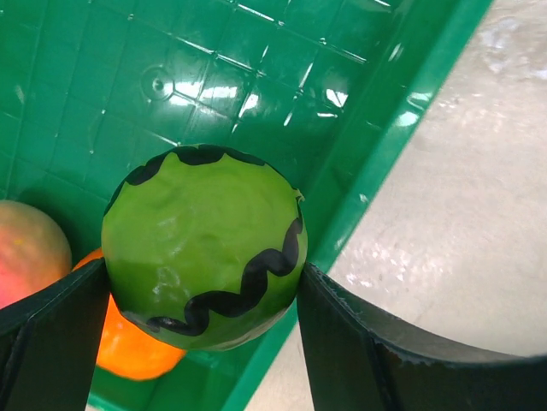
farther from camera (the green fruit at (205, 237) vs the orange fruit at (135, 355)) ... orange fruit
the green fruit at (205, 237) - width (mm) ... 69
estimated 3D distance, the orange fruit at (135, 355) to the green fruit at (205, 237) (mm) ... 124
